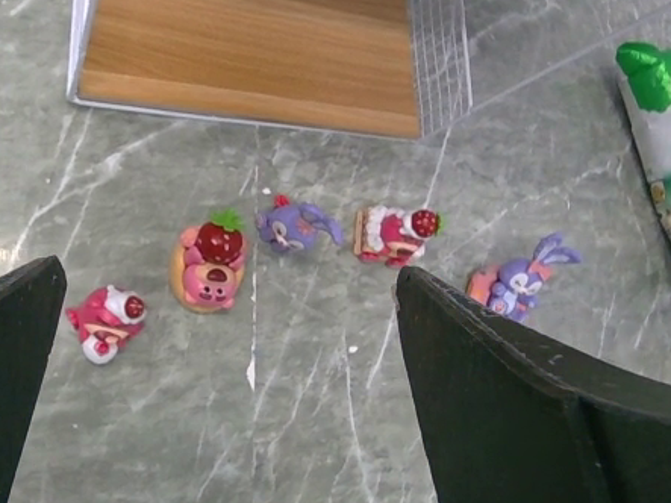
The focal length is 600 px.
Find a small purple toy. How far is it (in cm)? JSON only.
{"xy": [288, 228], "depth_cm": 41.8}
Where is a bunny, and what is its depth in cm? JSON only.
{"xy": [523, 276], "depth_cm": 48.8}
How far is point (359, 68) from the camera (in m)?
0.52
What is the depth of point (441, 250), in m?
0.52
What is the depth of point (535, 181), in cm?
58.2
